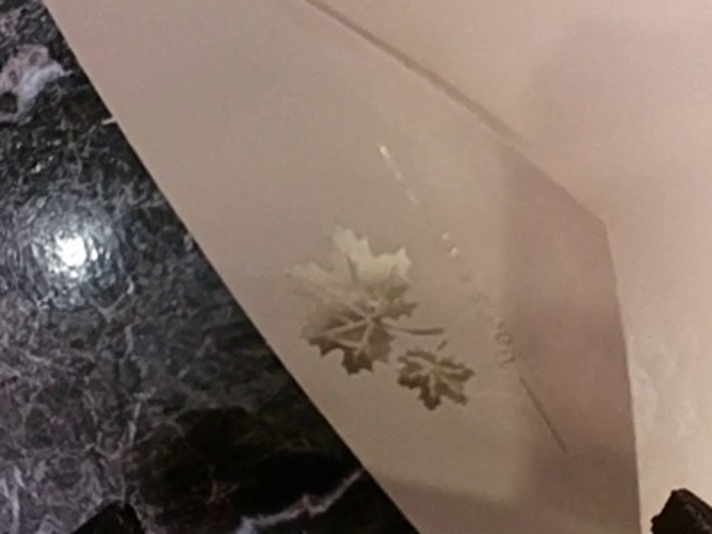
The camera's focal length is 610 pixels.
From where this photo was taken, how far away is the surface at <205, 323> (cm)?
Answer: 10.6 cm
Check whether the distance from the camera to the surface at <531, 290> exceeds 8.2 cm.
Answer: yes
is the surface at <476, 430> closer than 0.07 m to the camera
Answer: no
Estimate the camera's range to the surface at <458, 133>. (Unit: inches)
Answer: 4.0 in
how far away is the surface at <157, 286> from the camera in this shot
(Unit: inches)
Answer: 4.2 in
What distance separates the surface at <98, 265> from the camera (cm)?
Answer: 10.5 cm
